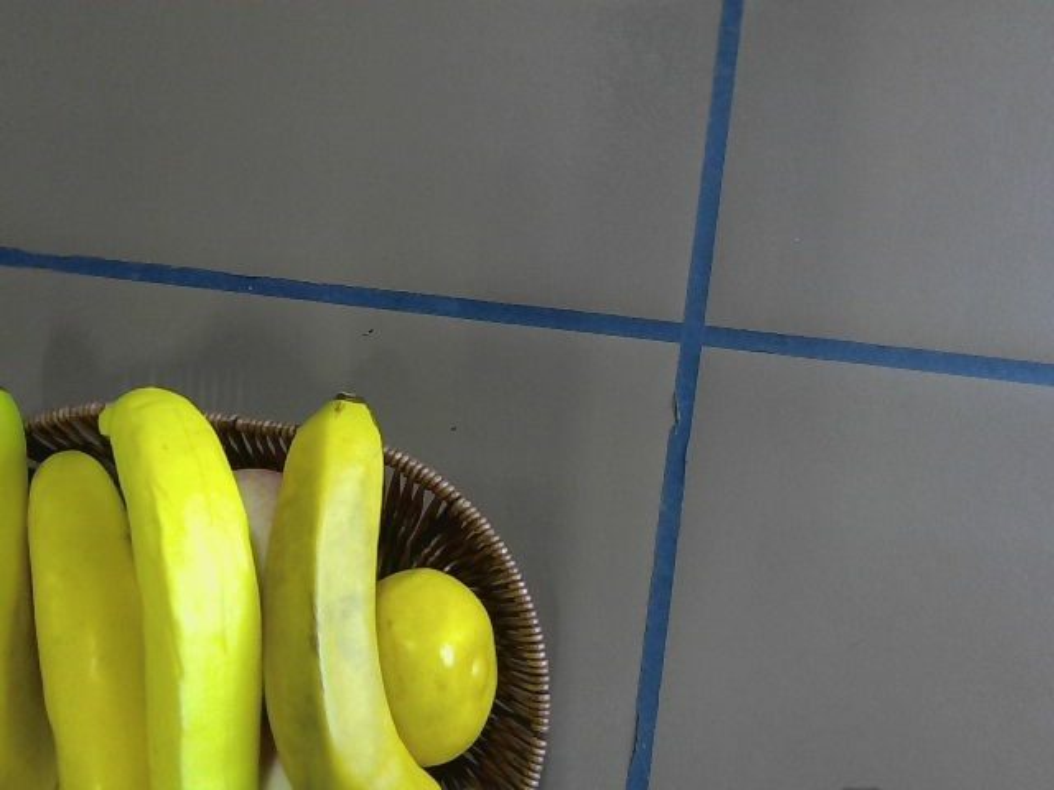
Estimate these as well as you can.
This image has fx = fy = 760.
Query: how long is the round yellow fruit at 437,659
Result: Approximately 77 mm.
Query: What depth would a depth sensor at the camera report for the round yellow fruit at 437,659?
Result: Approximately 294 mm.
